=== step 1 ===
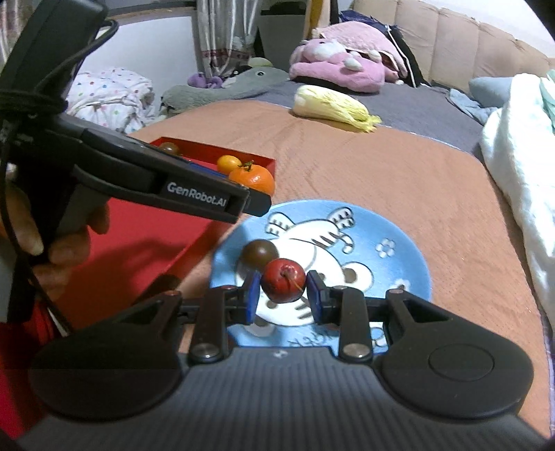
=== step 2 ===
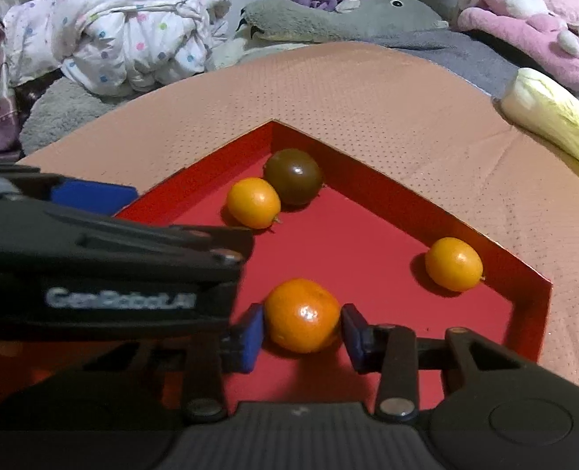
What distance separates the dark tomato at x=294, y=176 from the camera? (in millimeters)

It's about 208 mm away.

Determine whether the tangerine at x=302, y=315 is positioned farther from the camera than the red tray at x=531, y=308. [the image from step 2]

no

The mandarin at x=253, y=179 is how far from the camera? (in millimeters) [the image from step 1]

I'd say 201 mm.

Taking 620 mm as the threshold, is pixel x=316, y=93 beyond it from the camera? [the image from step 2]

no

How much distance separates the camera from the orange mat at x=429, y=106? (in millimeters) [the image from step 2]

The depth is 332 mm.

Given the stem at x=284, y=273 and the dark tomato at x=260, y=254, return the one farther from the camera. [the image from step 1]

That would be the dark tomato.

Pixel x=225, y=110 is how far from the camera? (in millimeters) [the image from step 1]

Pixel x=225, y=110 sits about 618 mm away.

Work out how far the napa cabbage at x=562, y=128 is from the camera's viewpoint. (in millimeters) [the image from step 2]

Estimated at 281 mm.

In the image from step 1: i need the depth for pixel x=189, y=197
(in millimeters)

Roughly 108 mm from the viewpoint.

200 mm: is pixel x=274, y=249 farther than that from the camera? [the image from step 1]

yes

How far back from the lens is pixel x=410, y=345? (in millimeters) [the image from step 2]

The depth is 84 mm.

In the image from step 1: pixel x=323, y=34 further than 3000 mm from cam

no

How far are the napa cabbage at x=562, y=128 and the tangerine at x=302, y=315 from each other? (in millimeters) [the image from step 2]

I get 391 mm.

